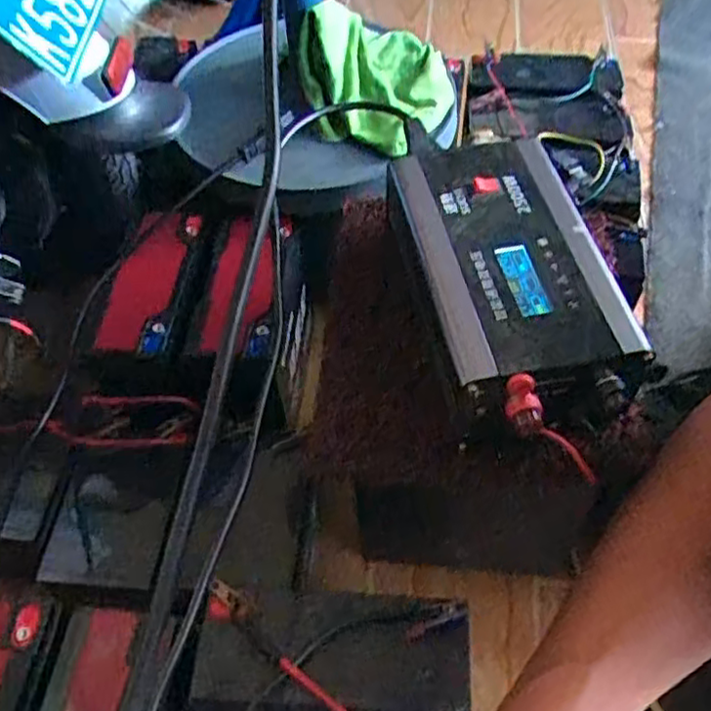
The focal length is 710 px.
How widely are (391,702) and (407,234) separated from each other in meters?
0.30

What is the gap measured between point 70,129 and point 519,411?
42.0 cm

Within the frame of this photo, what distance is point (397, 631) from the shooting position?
0.45 metres

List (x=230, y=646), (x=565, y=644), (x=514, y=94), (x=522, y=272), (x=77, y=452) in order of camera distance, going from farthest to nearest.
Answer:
(x=514, y=94) → (x=77, y=452) → (x=230, y=646) → (x=522, y=272) → (x=565, y=644)

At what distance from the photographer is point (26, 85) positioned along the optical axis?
0.50m

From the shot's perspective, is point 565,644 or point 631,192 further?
point 631,192

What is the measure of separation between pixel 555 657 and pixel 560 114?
1.981ft

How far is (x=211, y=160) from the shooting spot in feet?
2.31

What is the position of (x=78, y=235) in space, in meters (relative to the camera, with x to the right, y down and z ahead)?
(-0.285, -0.123, 0.731)

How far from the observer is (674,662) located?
0.35 m

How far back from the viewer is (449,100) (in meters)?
0.70

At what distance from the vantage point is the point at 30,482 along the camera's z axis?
651 millimetres

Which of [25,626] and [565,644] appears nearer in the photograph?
[565,644]

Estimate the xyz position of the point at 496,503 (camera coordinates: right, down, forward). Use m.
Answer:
(0.127, 0.133, 0.632)

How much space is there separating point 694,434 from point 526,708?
0.17 m

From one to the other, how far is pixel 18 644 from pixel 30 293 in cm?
44.9

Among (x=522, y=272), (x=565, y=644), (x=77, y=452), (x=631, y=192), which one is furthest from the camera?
(x=631, y=192)

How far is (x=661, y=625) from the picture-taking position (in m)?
0.34

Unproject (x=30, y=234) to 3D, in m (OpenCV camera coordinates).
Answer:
(-0.323, -0.120, 0.706)

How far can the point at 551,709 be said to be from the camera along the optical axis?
13.19 inches

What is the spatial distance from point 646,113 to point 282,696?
0.95 metres

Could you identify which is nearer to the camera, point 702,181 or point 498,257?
point 498,257

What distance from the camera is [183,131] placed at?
1.997 ft
